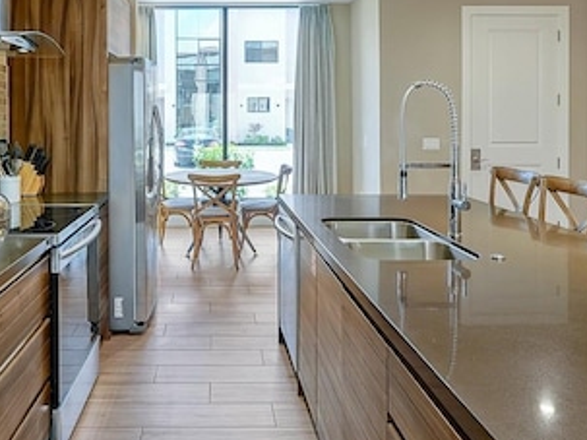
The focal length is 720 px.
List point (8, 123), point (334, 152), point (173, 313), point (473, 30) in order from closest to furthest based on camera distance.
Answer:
point (8, 123), point (173, 313), point (473, 30), point (334, 152)

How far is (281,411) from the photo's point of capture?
10.6ft

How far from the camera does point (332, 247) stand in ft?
7.81

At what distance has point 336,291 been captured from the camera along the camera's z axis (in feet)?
7.54

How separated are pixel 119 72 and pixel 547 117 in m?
4.55

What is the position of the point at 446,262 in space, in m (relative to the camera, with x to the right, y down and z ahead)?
(0.43, 0.12, 2.11)

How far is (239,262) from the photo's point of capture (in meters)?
6.68

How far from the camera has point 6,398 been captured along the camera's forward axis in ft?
6.80

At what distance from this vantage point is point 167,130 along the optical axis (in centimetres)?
851

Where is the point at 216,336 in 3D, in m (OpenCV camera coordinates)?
(-0.48, 0.71, 4.40)

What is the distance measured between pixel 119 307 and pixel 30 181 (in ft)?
3.24

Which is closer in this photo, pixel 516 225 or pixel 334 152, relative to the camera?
pixel 516 225

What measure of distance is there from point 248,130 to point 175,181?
2113 millimetres

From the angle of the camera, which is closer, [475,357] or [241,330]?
[475,357]

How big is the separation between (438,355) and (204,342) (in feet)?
10.4

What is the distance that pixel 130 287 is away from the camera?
170 inches

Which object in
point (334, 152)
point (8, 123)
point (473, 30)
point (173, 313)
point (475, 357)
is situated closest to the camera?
point (475, 357)

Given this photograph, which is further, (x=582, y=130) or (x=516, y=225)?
(x=582, y=130)

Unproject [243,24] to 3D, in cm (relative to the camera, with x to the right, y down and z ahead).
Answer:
(-61, -234, 850)

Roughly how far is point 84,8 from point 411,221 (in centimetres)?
237

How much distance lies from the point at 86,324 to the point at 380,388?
1.95m

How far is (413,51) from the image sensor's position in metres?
6.97

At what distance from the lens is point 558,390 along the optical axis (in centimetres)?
110
